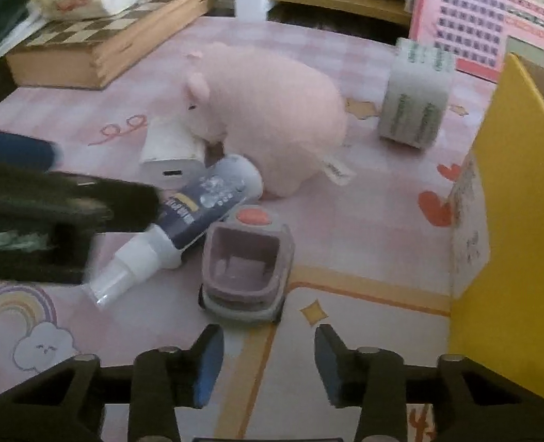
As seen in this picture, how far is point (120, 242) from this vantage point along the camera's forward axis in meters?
0.222

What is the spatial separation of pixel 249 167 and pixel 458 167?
17.5 centimetres

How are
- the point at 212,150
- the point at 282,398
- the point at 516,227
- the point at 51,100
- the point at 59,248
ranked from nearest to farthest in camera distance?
the point at 59,248
the point at 516,227
the point at 282,398
the point at 212,150
the point at 51,100

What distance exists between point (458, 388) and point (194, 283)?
161 millimetres

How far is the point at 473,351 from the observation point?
0.150m

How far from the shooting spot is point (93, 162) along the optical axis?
274 millimetres

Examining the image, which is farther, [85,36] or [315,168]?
[85,36]

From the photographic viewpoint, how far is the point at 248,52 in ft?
0.725

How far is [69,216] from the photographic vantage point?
85mm

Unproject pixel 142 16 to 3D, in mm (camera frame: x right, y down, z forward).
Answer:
(-143, -230, 370)

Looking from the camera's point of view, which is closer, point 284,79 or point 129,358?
point 129,358

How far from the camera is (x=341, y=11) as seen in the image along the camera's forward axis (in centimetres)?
51.4

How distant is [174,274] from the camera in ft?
0.691

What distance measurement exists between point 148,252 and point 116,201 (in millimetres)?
84

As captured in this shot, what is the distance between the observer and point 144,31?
1.246 feet

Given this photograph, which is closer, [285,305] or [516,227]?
[516,227]

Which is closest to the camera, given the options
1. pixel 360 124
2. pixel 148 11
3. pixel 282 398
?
pixel 282 398

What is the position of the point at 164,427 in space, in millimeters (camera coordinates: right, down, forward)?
(-19, 36, 59)

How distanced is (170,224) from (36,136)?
21.0 cm

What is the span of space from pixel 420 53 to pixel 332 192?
12.1 cm

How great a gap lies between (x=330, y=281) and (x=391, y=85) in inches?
5.57

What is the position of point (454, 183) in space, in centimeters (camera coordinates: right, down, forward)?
(12.9, -2.8, 25.1)

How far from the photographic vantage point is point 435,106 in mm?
241
